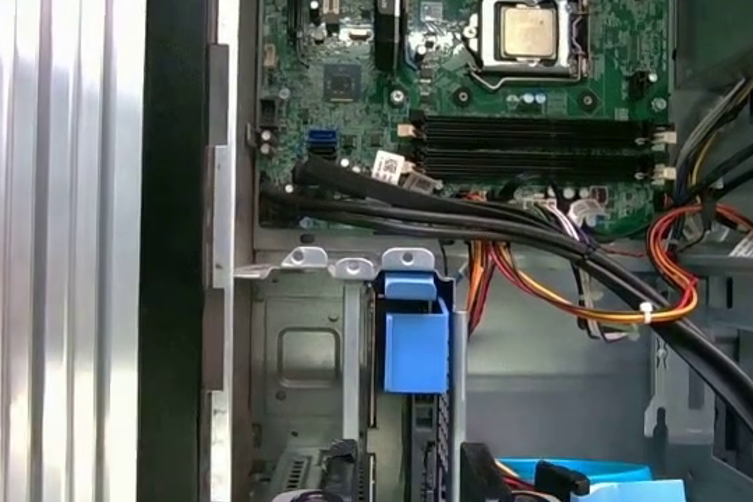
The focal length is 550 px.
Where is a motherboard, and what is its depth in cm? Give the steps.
Position in the image: (456, 49)
Edges: (261, 56), (668, 69)
Span in the image = sqrt((668 - 261)^2 + (69 - 56)^2) = 407 px
True span ≈ 24.4 cm
Depth = focal length * true span / span in the image = 550 * 24.4 / 407 = 33.0 cm
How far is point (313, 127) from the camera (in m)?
0.32
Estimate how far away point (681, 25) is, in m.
0.34
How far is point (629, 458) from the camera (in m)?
0.34
